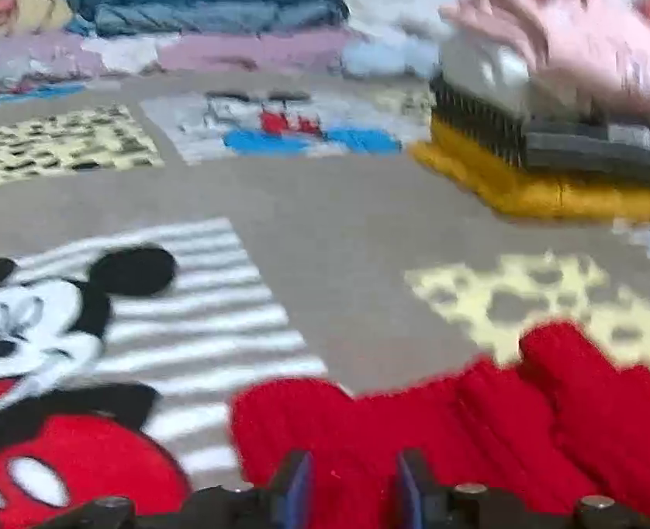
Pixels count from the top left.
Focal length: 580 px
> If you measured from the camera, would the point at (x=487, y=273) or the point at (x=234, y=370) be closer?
the point at (x=234, y=370)
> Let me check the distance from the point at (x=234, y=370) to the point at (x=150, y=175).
11.0 inches
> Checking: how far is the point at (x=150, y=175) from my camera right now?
18.5 inches
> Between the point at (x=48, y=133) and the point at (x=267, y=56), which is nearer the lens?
the point at (x=48, y=133)
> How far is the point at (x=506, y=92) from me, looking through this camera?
16.2 inches
